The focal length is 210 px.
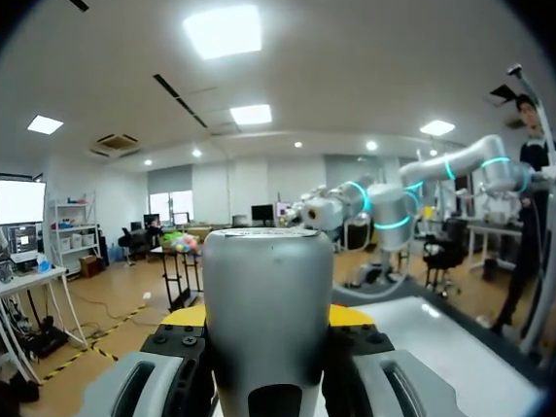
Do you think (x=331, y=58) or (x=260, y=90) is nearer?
(x=331, y=58)

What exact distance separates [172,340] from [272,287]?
1.86 inches

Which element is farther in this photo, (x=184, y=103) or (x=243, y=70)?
(x=184, y=103)

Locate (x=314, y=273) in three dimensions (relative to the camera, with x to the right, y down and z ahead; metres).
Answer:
(0.013, 0.023, 0.069)

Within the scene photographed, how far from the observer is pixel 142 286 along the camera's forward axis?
254.1cm

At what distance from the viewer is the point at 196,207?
4814 mm

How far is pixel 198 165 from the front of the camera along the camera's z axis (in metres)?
4.86

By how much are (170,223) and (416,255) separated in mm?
5701

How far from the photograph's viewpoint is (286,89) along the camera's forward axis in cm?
241.3

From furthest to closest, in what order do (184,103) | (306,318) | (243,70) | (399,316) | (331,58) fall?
(184,103) > (243,70) > (331,58) > (399,316) > (306,318)

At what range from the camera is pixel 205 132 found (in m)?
3.58

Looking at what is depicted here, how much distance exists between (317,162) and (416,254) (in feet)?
9.98

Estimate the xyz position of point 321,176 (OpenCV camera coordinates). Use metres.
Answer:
(1.026, -0.764, 4.784)

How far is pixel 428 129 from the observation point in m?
3.26

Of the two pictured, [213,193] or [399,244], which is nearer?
[399,244]

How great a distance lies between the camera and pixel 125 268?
3.37m

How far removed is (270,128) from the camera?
12.311 feet

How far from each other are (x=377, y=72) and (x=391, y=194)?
231.1cm

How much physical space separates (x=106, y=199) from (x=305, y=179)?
4.88 m

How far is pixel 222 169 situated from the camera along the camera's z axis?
484.6cm

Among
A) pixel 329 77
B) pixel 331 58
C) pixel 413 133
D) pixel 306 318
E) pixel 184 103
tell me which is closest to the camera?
pixel 306 318

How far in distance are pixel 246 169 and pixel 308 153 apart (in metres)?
1.56

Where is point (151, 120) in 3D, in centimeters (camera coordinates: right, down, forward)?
(-196.1, -141.6, 256.5)
